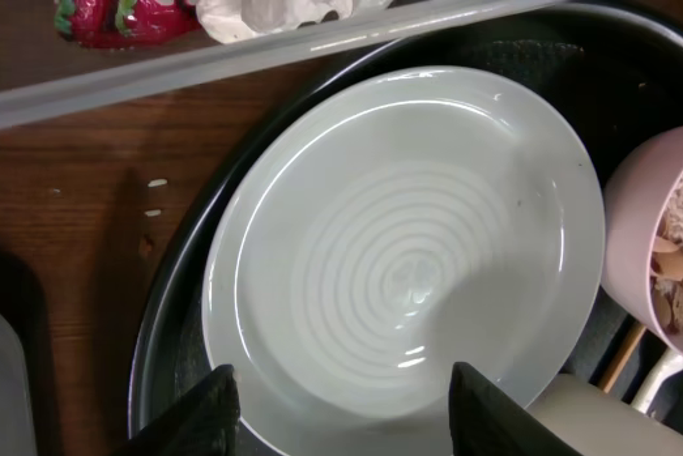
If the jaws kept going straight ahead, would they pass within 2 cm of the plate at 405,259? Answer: No.
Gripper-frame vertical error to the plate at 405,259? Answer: Down 2.4 cm.
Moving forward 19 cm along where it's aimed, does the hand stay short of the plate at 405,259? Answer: No.
